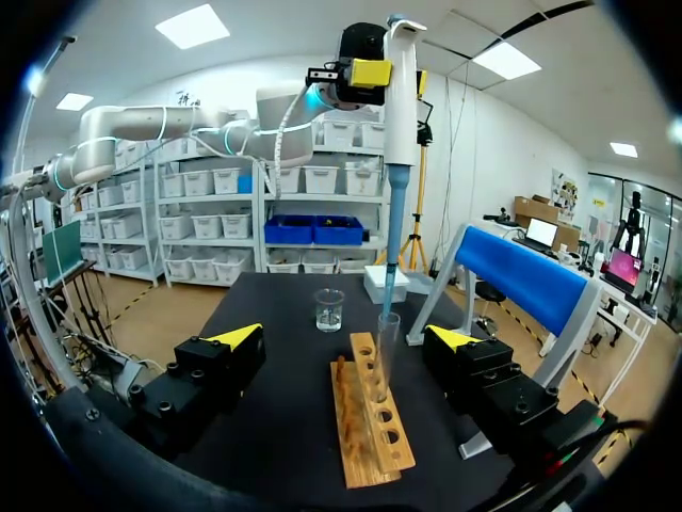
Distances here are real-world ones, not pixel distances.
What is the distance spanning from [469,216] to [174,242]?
11.324ft

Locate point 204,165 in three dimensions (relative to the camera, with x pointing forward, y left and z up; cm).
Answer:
(200.9, 156.9, 92.8)

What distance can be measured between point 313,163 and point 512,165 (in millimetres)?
2763

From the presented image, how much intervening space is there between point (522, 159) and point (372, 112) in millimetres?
2406

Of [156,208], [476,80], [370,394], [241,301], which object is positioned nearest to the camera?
[370,394]

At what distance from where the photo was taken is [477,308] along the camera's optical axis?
6.287 feet

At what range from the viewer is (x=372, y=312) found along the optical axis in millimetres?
578

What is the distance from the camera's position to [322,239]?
6.164ft

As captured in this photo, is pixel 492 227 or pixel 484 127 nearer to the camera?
pixel 492 227

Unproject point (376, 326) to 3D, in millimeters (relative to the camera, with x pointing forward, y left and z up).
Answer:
(511, -73, -183)

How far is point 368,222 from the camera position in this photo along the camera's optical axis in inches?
98.39

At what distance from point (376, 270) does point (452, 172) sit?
2342 millimetres

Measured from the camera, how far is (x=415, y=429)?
0.807 feet

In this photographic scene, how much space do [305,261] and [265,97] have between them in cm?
190.3

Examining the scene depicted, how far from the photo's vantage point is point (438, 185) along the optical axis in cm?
243.7

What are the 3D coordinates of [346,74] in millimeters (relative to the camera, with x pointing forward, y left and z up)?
(179, -1, 180)

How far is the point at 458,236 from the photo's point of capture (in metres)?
0.382

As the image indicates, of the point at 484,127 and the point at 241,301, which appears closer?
the point at 241,301

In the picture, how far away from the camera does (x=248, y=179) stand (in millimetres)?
1783

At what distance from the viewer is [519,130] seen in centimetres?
227.4

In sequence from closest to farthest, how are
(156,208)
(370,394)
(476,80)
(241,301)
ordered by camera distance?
1. (370,394)
2. (241,301)
3. (156,208)
4. (476,80)

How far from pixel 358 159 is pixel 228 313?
195.3 cm

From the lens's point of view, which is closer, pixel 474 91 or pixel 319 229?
pixel 319 229
